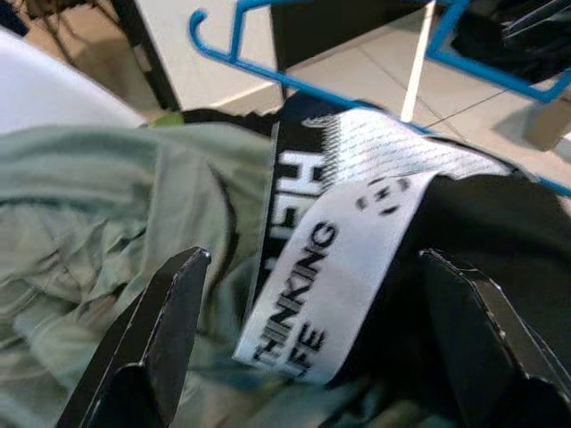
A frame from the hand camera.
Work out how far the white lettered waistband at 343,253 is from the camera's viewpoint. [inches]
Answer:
4.7 in
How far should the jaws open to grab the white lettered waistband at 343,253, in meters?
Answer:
0.034 m
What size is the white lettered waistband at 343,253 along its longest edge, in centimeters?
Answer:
7.6 cm
